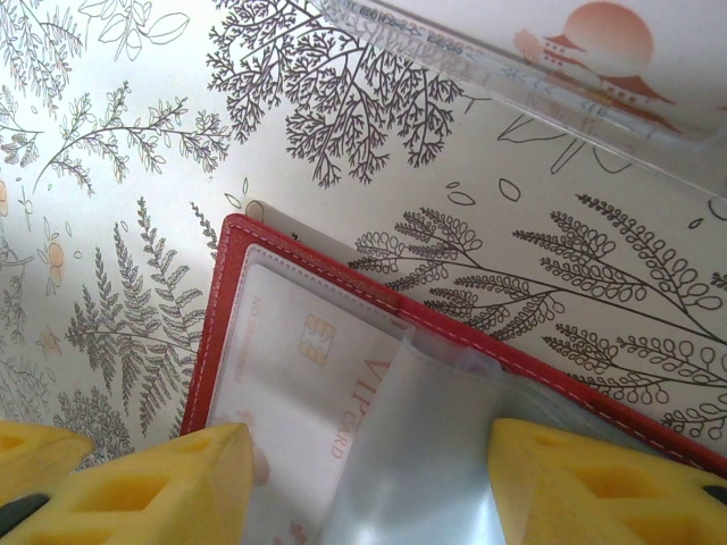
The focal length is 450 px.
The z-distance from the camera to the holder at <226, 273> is five inches.
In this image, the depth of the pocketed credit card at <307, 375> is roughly five inches.
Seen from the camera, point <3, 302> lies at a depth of nine inches.
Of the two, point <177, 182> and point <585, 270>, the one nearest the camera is point <585, 270>.
